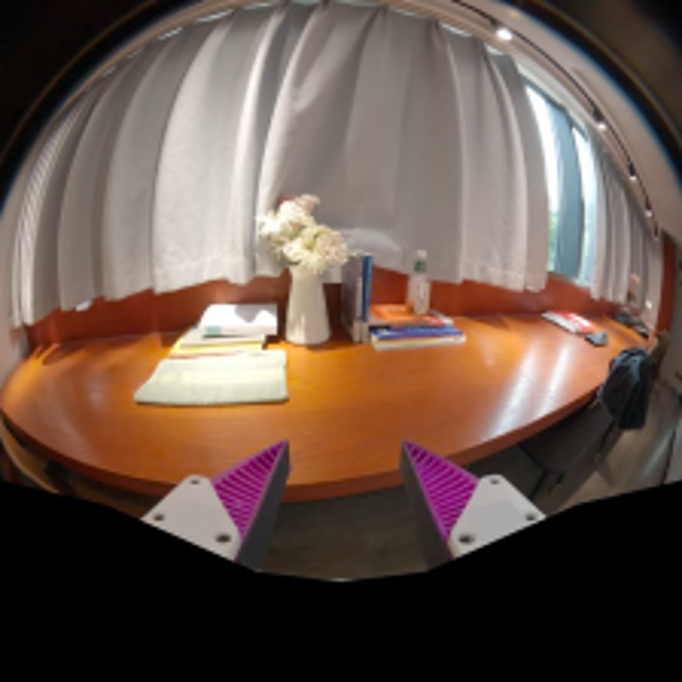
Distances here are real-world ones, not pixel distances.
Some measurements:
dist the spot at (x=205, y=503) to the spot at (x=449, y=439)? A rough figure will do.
42 cm.

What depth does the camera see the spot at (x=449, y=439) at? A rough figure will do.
40 cm.

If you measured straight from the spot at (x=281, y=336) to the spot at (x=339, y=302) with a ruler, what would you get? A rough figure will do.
22 cm.

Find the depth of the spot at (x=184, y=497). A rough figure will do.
8 cm.

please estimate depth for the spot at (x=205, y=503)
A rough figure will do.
8 cm.

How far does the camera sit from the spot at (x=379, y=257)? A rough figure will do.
83 cm.

